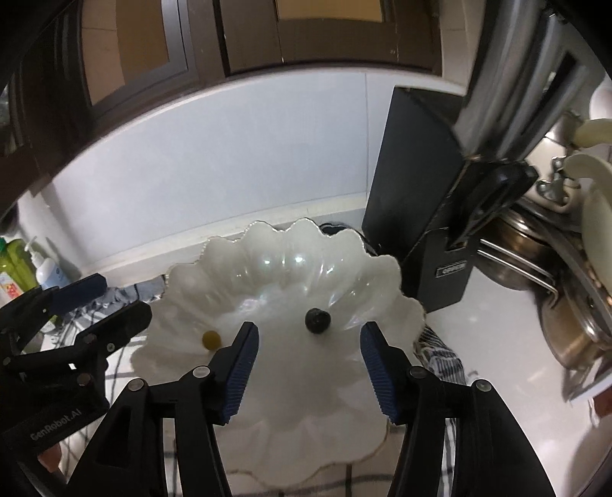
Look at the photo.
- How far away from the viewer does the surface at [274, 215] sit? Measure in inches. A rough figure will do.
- about 14 inches
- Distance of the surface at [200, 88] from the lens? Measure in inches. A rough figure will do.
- about 10 inches
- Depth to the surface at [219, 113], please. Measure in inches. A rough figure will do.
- about 9 inches
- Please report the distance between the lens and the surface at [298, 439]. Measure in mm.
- about 151 millimeters
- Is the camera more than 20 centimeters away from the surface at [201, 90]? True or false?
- true
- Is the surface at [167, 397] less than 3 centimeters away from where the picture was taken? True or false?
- false
